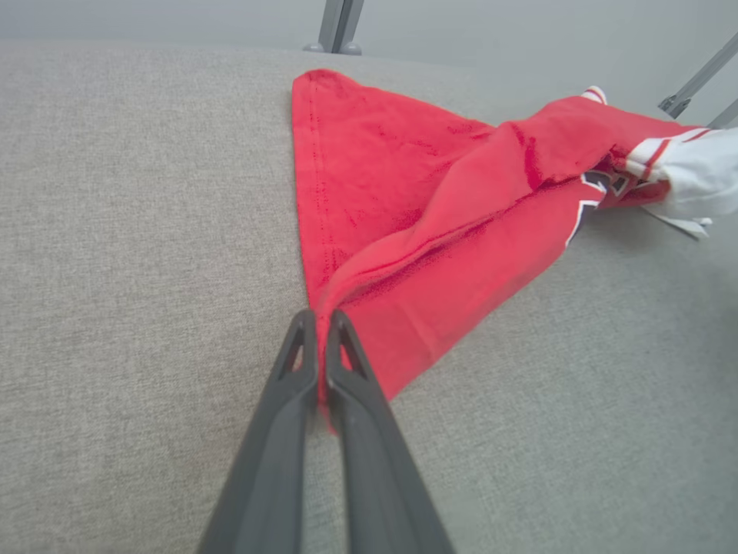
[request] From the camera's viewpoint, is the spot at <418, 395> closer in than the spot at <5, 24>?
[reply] yes
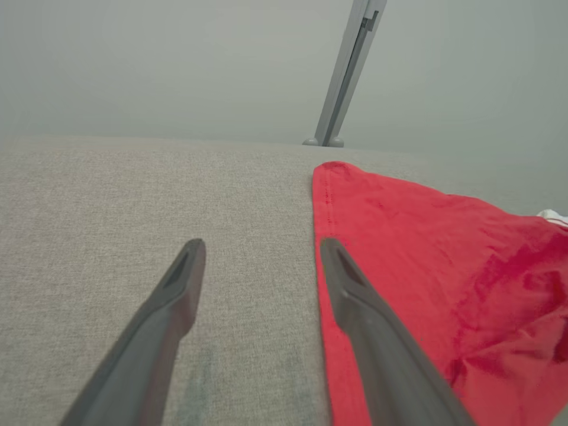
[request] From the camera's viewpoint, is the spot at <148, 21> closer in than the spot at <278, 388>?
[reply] no
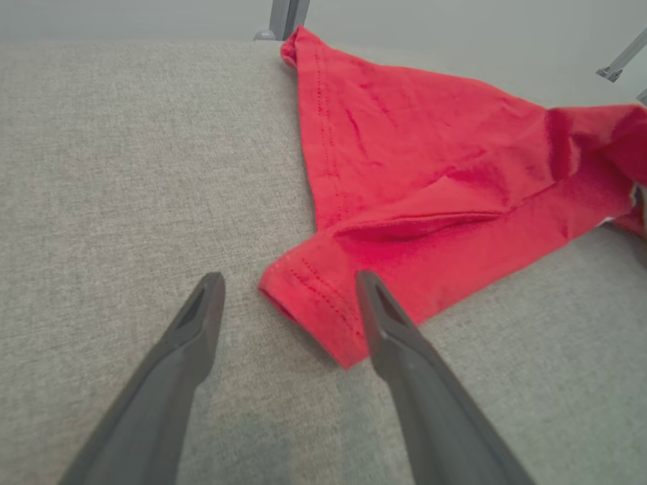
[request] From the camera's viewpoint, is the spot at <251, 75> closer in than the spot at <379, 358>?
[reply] no
